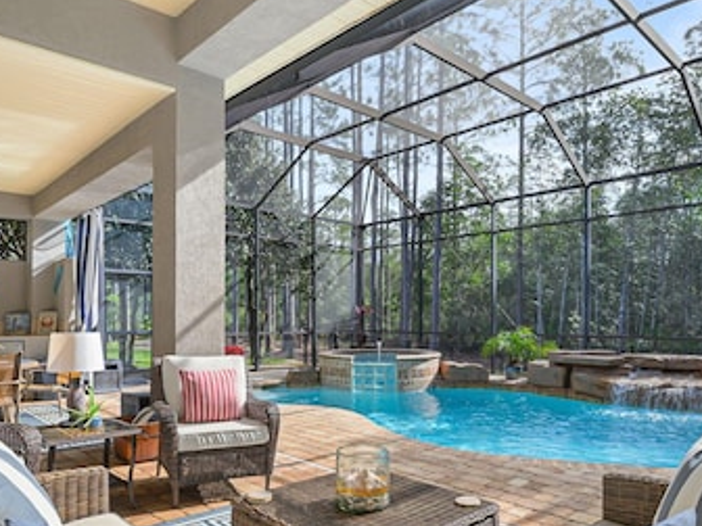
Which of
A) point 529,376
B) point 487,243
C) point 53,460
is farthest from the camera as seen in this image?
point 487,243

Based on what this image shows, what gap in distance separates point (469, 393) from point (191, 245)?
6170 millimetres

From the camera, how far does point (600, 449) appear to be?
564 centimetres

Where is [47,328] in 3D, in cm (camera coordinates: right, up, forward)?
(-478, -107, 899)

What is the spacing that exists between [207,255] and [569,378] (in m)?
6.31

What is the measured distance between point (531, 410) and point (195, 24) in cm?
633

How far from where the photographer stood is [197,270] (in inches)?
178

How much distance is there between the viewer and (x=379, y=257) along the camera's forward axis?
40.6ft

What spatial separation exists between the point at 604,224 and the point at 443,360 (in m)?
3.67

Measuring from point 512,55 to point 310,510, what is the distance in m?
6.97

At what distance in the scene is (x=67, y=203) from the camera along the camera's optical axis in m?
7.99

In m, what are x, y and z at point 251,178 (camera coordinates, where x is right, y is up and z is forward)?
(-1.82, 1.50, 10.71)

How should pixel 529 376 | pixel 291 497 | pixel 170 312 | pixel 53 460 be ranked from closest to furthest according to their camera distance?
1. pixel 291 497
2. pixel 53 460
3. pixel 170 312
4. pixel 529 376

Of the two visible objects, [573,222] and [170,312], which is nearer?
[170,312]

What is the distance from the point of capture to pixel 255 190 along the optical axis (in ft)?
35.7

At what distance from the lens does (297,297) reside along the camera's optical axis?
1169 centimetres

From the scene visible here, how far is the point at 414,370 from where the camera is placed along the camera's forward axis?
386 inches

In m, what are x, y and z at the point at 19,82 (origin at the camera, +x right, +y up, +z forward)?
(-2.53, 1.36, 4.54)

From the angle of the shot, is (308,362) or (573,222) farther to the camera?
(308,362)

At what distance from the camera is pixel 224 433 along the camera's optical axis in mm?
3475

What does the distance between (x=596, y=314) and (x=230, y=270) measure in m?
6.70

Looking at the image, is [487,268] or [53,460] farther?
[487,268]

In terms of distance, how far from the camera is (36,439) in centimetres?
287
